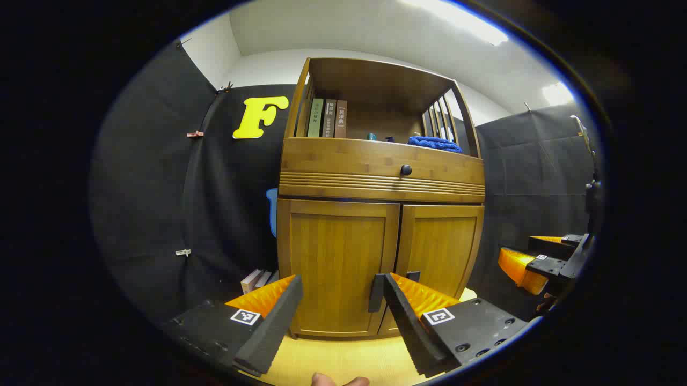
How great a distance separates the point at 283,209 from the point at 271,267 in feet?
2.088

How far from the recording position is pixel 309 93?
557 millimetres

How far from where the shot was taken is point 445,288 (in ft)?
1.257

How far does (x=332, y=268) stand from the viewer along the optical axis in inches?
14.89

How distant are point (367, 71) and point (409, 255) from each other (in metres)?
0.743

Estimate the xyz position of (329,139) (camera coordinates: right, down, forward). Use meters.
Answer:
(-0.031, -0.156, 0.394)

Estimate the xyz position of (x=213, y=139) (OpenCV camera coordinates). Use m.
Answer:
(-0.727, -0.364, 0.719)

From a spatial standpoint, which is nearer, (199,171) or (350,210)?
(350,210)

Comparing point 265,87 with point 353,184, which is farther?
point 265,87

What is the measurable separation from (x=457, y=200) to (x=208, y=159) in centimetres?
111.7

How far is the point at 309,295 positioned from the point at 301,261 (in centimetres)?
11.9

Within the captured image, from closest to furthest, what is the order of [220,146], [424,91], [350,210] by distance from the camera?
1. [350,210]
2. [424,91]
3. [220,146]

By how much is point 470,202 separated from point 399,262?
0.275 meters

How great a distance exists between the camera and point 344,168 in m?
0.384

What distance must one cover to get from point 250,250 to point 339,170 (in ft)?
2.415

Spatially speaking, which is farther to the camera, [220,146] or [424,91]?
[220,146]

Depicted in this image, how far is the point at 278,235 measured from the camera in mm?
363

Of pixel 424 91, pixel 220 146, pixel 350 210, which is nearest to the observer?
pixel 350 210

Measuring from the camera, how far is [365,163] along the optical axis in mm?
386

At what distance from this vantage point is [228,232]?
2.463 feet

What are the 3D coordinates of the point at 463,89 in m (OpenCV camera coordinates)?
(1.267, -1.259, 1.107)

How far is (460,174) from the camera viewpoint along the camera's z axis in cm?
38.5

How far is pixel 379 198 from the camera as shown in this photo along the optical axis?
38.0 cm
